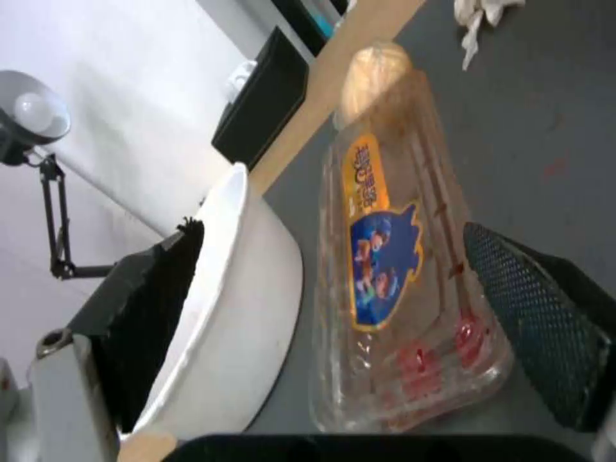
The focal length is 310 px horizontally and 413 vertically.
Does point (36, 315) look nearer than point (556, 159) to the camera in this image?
No

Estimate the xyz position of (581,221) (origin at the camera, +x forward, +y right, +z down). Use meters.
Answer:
(0.151, 0.133, -0.003)

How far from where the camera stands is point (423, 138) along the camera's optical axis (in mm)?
212

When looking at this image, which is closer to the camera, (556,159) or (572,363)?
(572,363)

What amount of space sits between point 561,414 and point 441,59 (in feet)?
0.91

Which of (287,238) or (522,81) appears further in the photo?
(287,238)

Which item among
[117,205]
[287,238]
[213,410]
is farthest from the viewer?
[117,205]

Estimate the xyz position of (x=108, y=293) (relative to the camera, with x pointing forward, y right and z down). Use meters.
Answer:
(0.082, -0.053, 0.013)

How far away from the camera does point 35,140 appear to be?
616 mm

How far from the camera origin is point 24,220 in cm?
95.1

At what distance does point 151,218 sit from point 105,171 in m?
0.16

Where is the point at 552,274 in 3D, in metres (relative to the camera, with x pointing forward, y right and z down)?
(0.083, 0.066, 0.009)

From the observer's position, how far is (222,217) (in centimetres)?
41.3

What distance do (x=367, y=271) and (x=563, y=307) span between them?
0.13 metres

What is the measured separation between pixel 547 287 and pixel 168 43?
0.78 metres

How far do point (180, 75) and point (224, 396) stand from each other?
0.64 m

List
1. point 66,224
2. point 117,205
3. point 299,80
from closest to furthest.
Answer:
point 299,80 → point 66,224 → point 117,205

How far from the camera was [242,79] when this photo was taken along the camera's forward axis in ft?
2.14

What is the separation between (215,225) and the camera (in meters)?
0.42

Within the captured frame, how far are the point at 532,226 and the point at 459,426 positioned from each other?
89mm

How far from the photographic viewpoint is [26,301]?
3.308 ft

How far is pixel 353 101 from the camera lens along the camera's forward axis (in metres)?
0.30

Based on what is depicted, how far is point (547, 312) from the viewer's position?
0.262 feet
